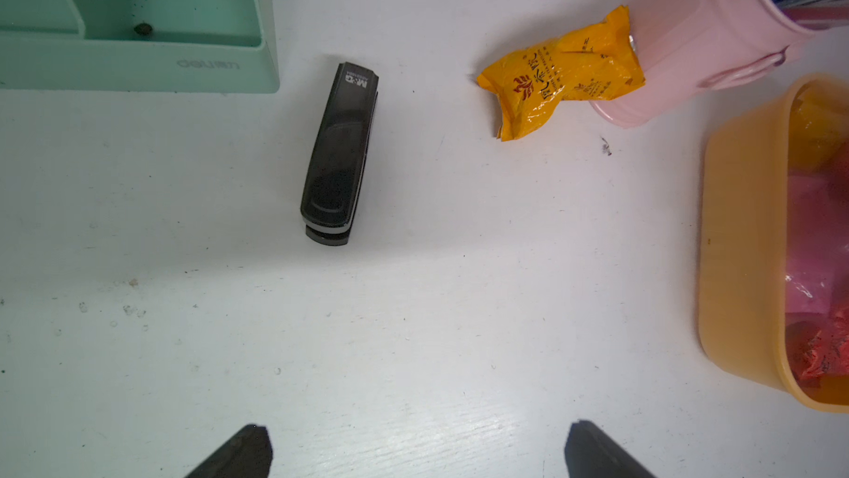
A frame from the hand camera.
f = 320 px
Is the yellow tea bag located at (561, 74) beyond where the jaws end up after a 15in advance along their pointing direction? Yes or no? Answer: no
The pink pen cup closer than 6in to the fingertips? Yes or no? Answer: no
L/R offset to the yellow tea bag from the tips? I need it in inches. No need to be exact. Tell me briefly. Answer: About 4in to the right, I think.
